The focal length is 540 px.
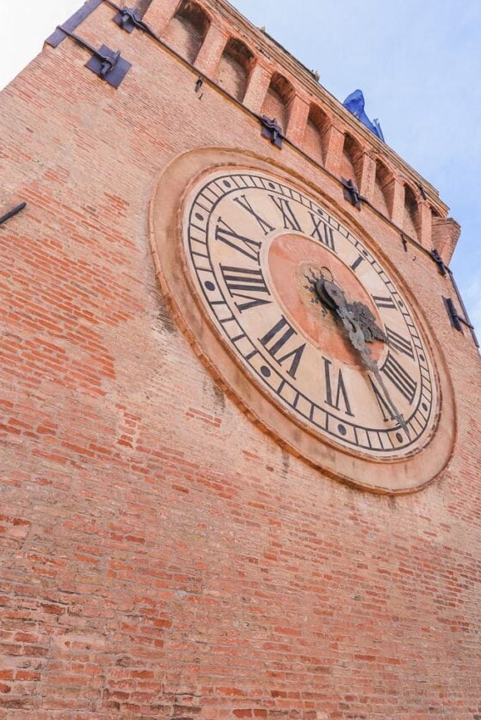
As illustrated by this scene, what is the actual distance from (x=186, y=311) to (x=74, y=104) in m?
2.26

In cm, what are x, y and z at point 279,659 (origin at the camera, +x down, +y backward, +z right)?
(179, -322, 23)

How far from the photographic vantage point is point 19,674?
2.39 metres

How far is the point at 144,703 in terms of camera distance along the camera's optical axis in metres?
2.64

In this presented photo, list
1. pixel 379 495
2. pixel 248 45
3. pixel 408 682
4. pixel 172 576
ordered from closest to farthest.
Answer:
pixel 172 576, pixel 408 682, pixel 379 495, pixel 248 45

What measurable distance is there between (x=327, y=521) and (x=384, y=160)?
704cm

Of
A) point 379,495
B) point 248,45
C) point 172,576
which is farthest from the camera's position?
point 248,45

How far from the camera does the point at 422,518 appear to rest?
486 centimetres

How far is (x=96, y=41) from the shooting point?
5.59 metres

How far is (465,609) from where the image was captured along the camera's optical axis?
460 cm

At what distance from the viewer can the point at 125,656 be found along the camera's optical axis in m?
2.70

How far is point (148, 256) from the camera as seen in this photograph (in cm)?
435

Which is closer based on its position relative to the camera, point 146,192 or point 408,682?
point 408,682

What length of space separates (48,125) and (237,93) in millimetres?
3865

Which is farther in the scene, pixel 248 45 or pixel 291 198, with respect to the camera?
pixel 248 45

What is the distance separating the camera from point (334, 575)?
3826mm

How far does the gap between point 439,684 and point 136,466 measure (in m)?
2.81

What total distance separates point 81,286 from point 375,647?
128 inches

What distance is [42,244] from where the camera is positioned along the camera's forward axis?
3786 millimetres

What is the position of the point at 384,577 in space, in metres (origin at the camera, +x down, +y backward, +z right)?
(1.69, -4.16, 1.12)

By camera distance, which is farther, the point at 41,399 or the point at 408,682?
the point at 408,682

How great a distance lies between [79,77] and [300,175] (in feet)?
9.73

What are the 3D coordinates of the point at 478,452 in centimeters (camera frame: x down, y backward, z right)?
(109, -627, 281)
